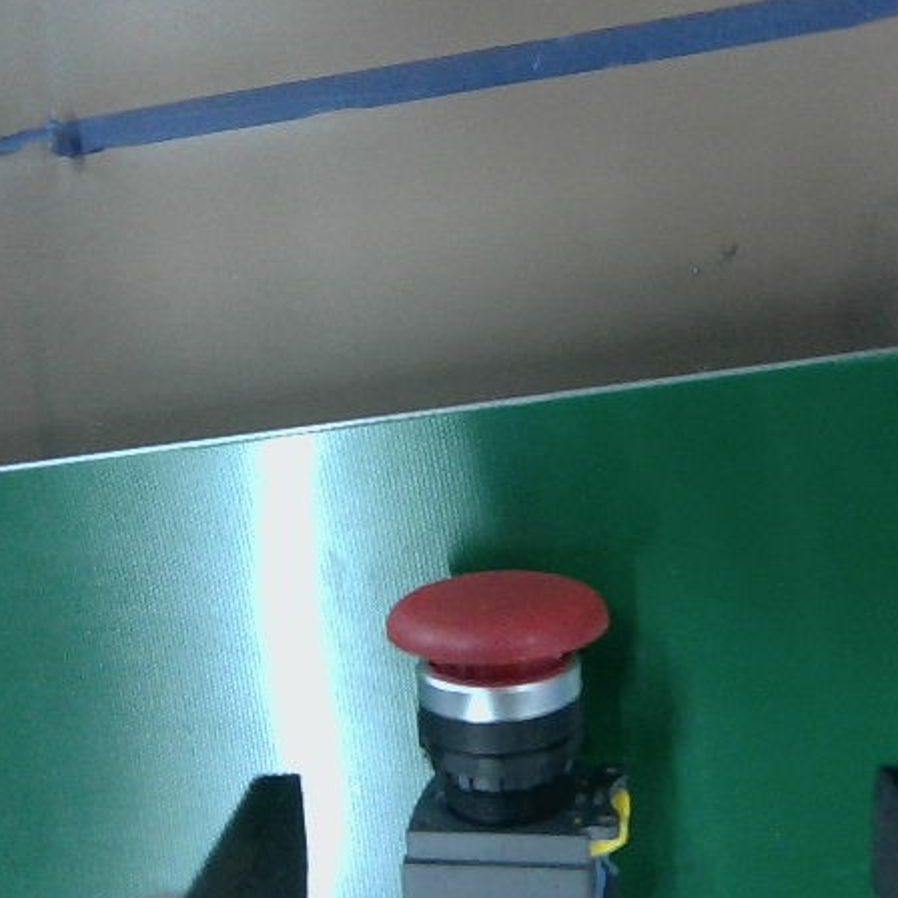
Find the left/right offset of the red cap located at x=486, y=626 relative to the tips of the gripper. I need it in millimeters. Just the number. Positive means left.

+17

